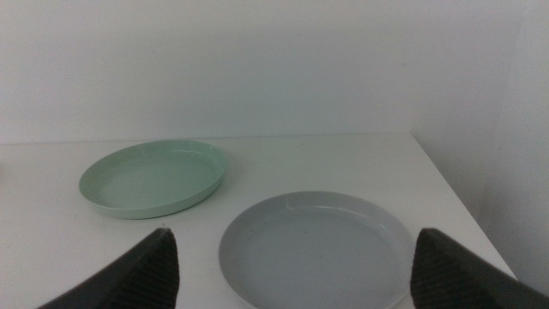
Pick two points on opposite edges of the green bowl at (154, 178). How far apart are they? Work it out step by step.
Real span ≈ 18.5 cm
Edge pixels: (81, 194), (226, 165)
Span in the image = √((226 - 81)² + (194 - 165)²) = 148 px
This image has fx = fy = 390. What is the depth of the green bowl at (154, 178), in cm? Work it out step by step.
Depth = focal length × real span / span in the image = 390 × 18.5 / 148 = 48.8 cm
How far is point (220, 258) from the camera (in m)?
0.365
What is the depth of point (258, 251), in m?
0.388
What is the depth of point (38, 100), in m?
0.623
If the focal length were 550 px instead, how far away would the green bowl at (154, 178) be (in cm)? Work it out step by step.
Depth = focal length × real span / span in the image = 550 × 18.5 / 148 = 68.8 cm
